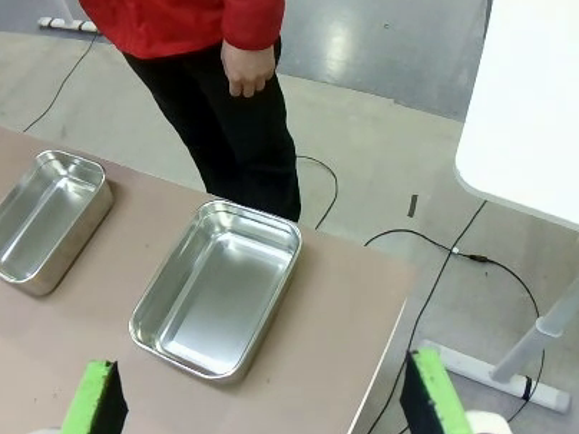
The true width of the container seen at <32, 237> is 19.1 cm.
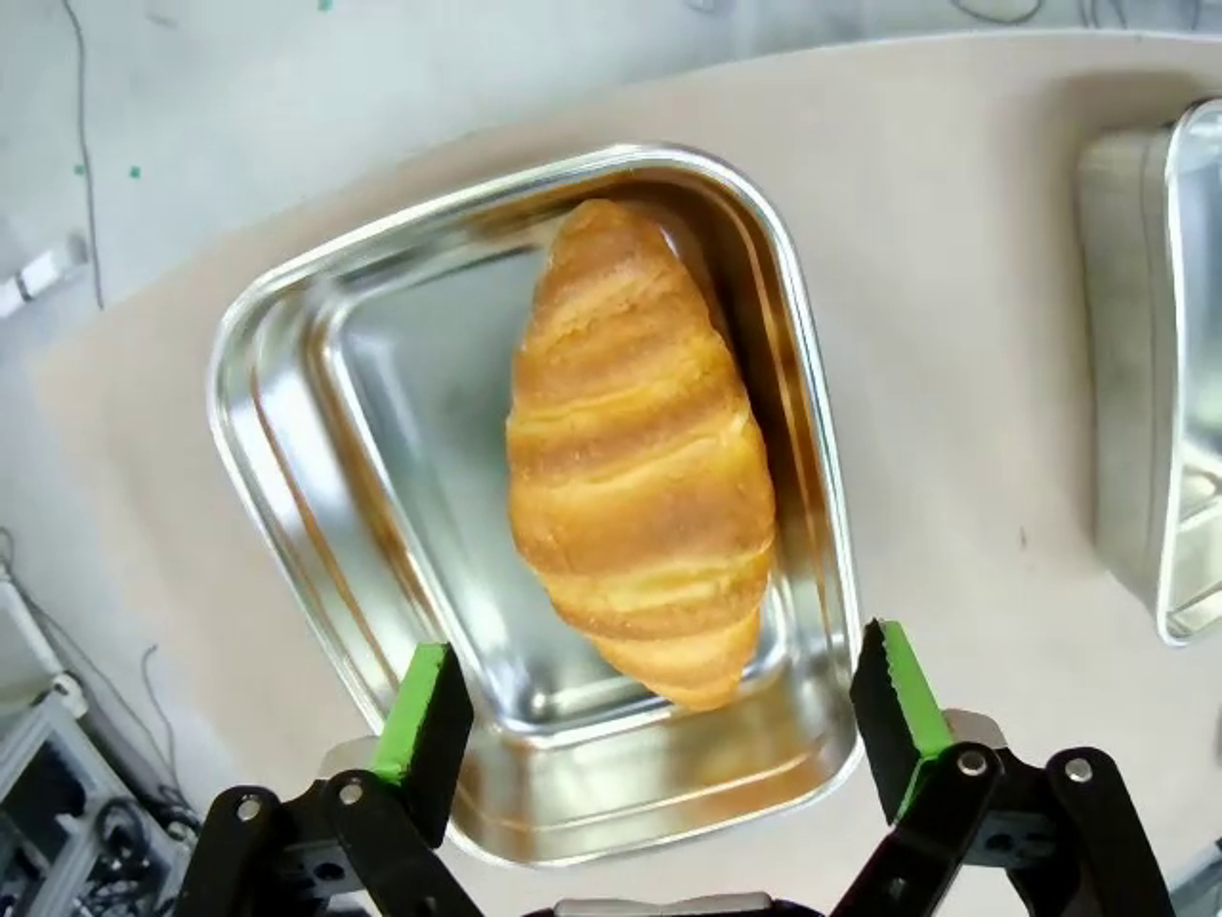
The true width of the bread seen at <642, 514> is 6.1 cm.
